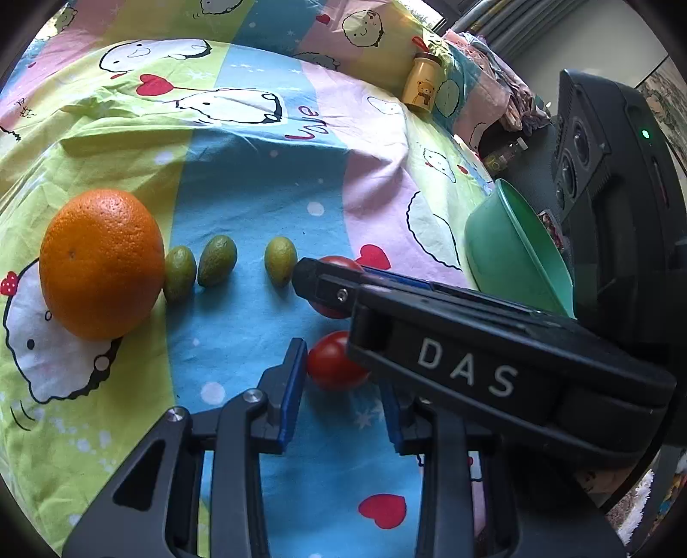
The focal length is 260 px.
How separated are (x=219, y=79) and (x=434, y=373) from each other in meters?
0.322

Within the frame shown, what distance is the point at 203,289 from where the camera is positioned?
0.119 meters

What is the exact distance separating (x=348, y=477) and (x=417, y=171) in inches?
12.22

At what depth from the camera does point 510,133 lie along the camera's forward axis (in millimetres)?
579

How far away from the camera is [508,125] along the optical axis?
55.1 cm

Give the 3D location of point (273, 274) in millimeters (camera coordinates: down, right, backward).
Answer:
(-3, -37, -133)

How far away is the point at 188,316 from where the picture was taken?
0.110 metres

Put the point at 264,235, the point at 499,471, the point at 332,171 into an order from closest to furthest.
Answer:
the point at 499,471 < the point at 264,235 < the point at 332,171

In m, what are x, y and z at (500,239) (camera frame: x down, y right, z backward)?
(-0.038, 0.143, -0.209)

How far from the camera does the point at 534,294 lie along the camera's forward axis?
188mm

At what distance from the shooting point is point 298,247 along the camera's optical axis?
0.527 feet

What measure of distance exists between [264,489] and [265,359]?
0.213 feet

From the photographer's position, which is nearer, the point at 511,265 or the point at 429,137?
the point at 511,265

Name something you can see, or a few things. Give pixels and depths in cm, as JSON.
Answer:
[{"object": "yellow bear bottle", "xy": [423, 90], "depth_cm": 40.4}, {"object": "green bowl", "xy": [515, 258], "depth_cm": 19.5}]

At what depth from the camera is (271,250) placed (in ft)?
0.441

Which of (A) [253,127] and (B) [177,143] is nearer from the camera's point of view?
(B) [177,143]

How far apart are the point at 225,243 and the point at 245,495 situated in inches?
4.37

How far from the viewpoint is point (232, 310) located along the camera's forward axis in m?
0.123
